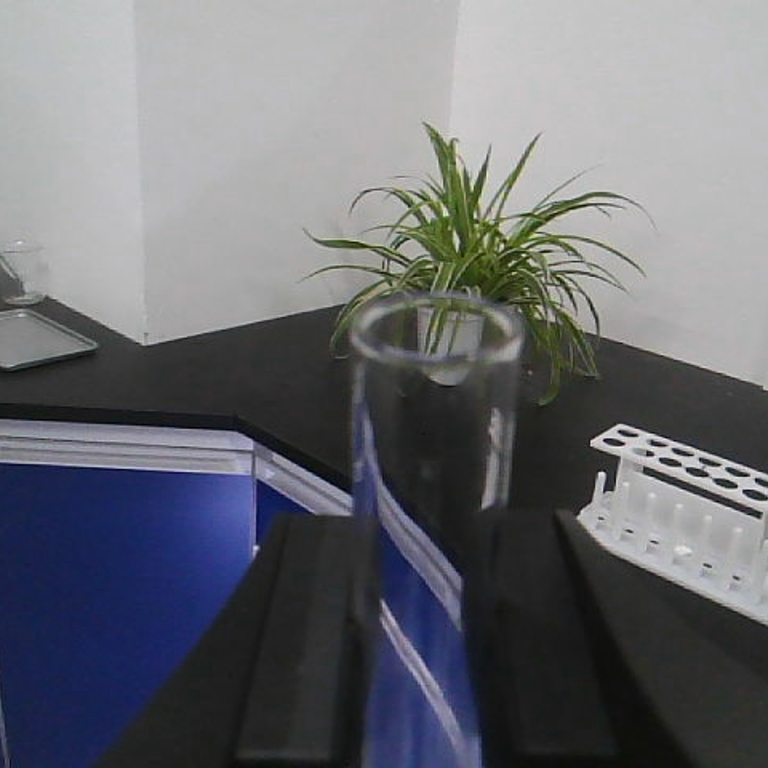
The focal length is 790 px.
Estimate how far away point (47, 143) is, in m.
1.308
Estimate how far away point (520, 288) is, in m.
1.145
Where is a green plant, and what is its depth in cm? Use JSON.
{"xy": [455, 239], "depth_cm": 118.4}
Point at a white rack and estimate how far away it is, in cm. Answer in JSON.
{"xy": [708, 544], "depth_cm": 78.7}
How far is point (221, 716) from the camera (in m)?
0.075
